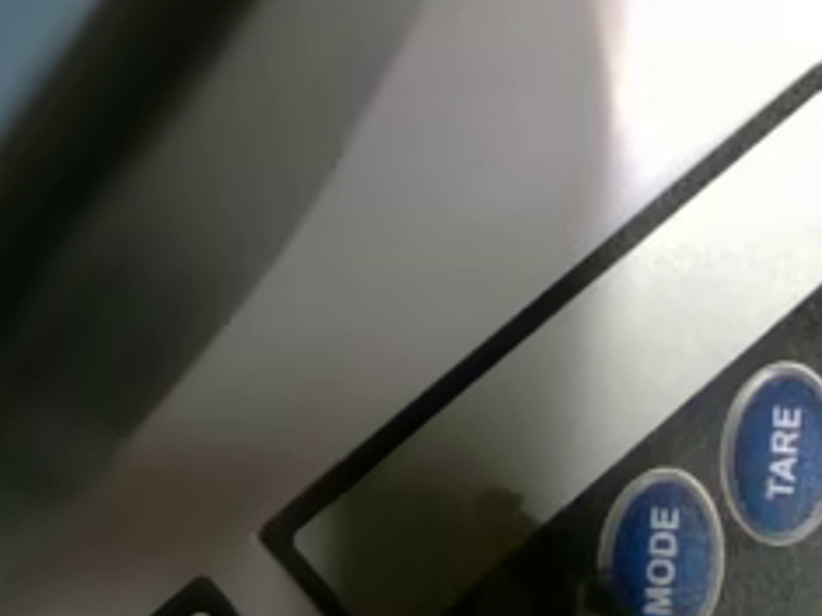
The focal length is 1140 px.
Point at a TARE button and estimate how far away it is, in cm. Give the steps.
Location: (785, 421)
Edge pixels: (783, 365), (783, 544)
Size in pixels = 544 - 365 = 179 px
Real size: about 1.6 cm
Depth = focal length * real size / size in pixels = 1140 * 1.6 / 179 = 10.2 cm
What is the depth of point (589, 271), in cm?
10.1
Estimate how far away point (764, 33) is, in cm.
10.5
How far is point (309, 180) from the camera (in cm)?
10.1
